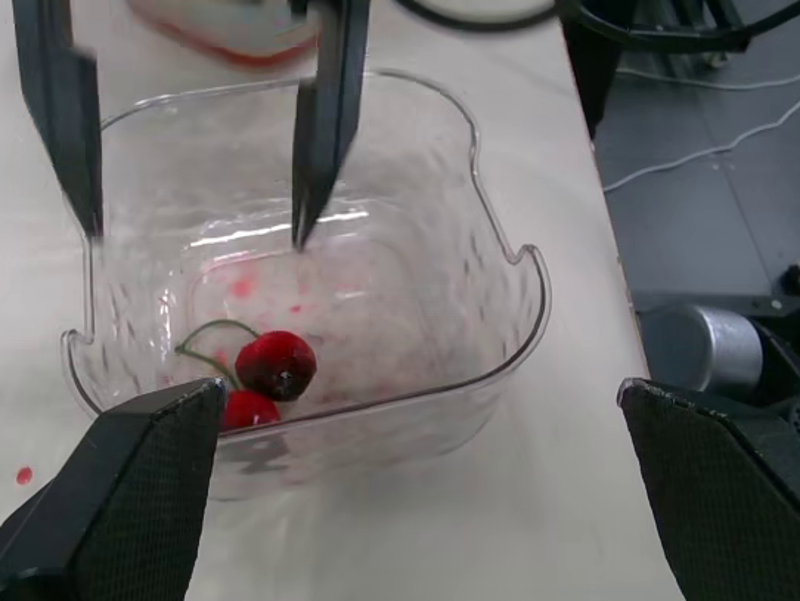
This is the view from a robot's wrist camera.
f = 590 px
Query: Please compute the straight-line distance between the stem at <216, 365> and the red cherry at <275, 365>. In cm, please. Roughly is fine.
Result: 3
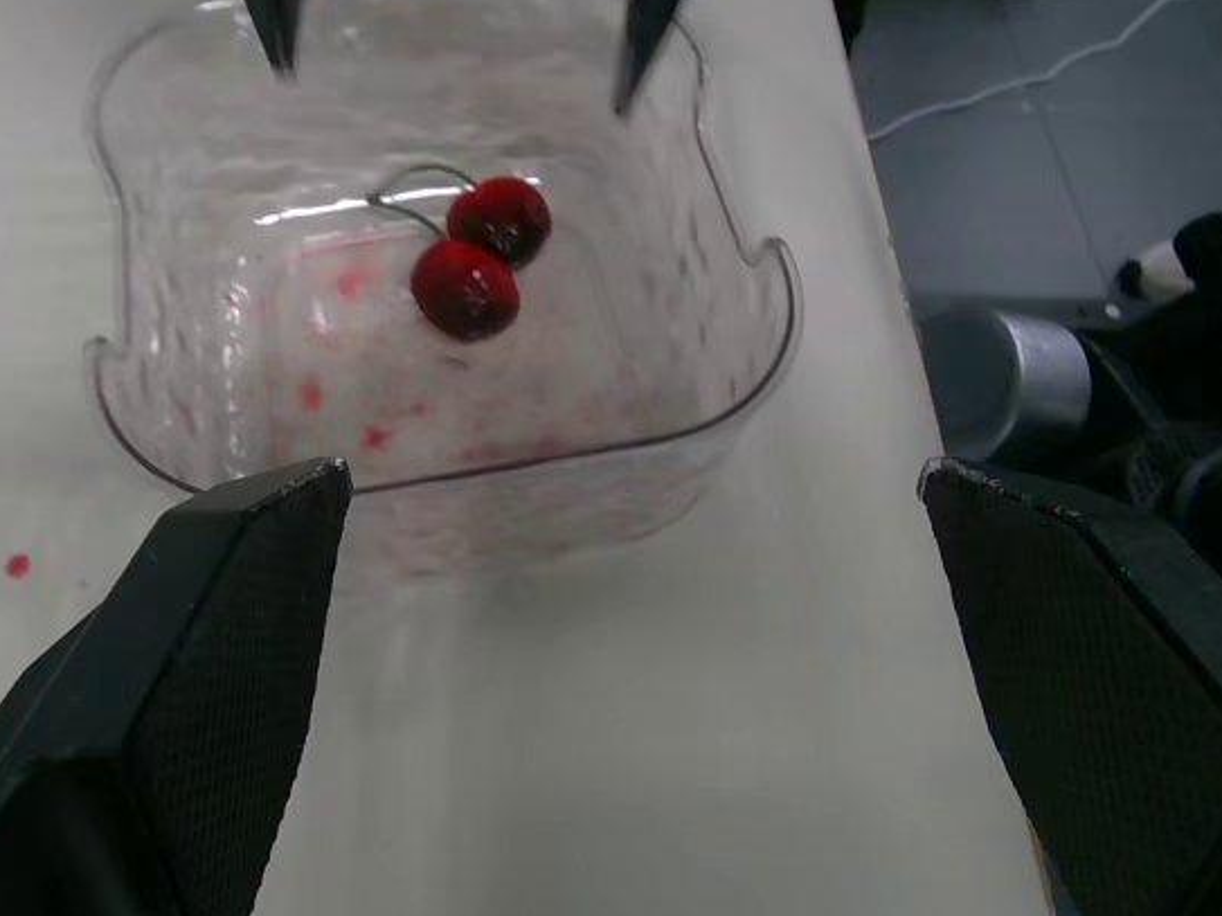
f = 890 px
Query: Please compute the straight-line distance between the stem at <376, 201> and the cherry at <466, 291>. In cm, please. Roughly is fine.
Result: 6
